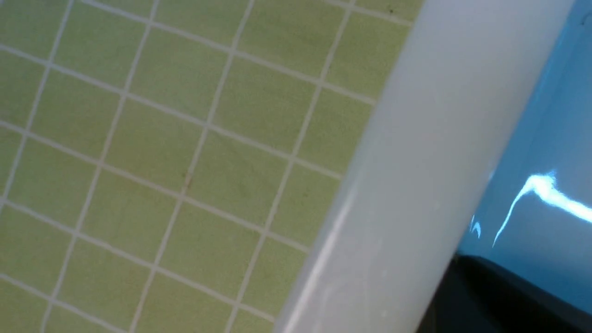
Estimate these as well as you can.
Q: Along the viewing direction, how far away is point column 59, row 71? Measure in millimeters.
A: 238 millimeters
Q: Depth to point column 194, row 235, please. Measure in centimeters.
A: 22.4 centimeters
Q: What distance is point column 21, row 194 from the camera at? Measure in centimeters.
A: 24.1 centimeters
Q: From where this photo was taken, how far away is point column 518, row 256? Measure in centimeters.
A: 12.8 centimeters
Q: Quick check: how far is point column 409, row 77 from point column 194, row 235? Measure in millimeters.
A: 175 millimeters
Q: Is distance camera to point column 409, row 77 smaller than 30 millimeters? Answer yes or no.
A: no
